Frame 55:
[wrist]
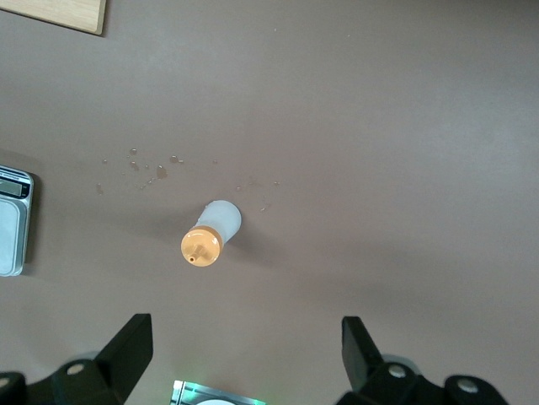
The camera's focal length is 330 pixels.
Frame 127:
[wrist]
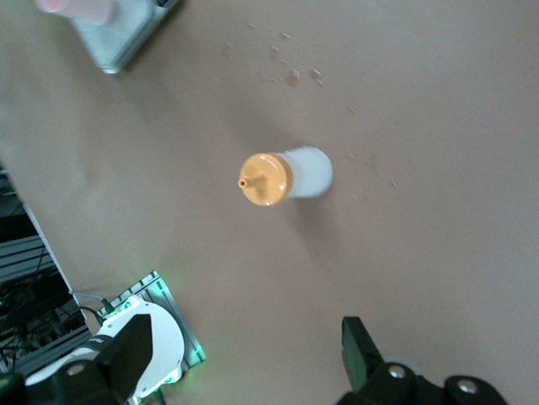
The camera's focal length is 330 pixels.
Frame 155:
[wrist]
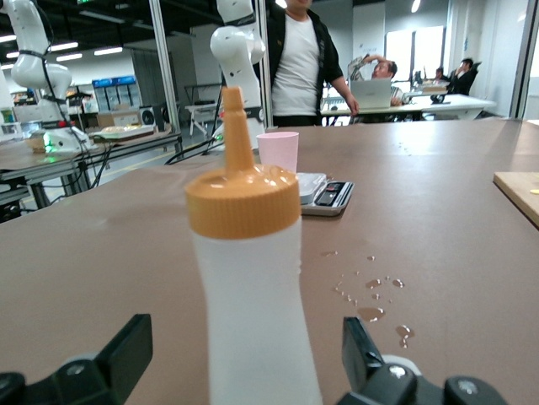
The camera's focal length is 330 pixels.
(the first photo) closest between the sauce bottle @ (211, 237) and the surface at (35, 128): sauce bottle @ (211, 237)
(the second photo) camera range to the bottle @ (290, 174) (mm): 331
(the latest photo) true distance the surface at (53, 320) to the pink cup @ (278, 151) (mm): 386
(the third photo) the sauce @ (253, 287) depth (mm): 142
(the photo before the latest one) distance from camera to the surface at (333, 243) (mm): 479
